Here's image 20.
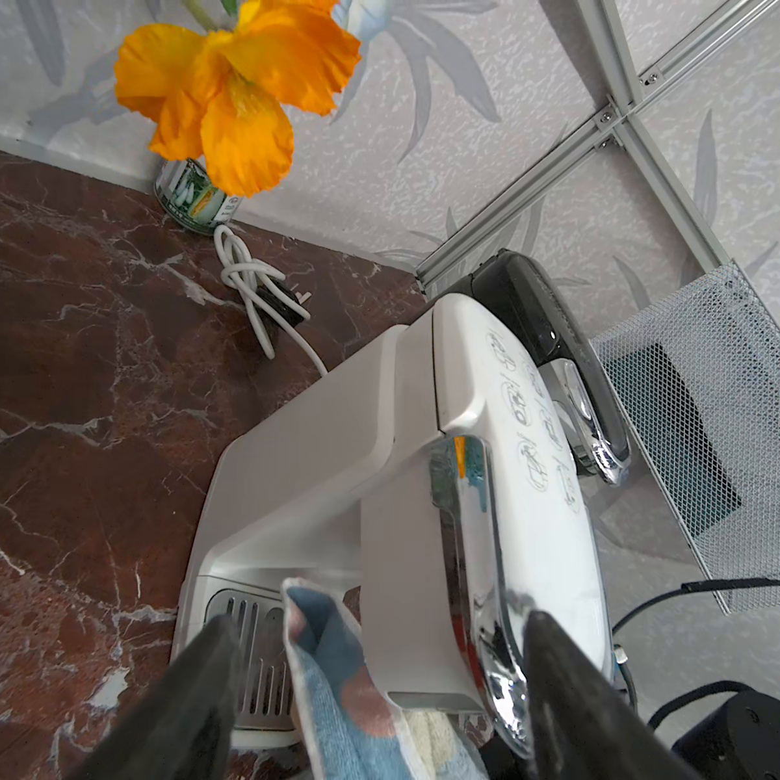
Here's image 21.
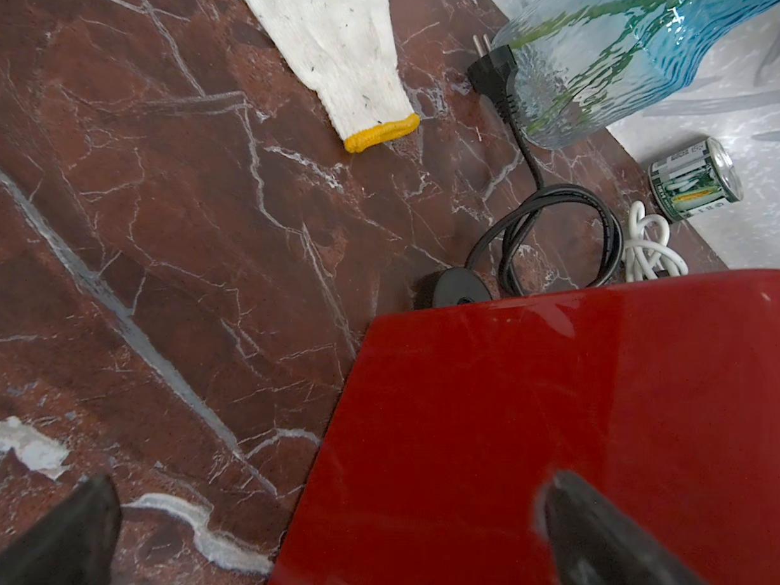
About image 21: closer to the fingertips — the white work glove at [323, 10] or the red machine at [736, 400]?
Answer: The red machine.
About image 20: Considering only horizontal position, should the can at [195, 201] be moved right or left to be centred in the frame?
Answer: Right.
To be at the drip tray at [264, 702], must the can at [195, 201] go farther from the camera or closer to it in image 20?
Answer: Closer.
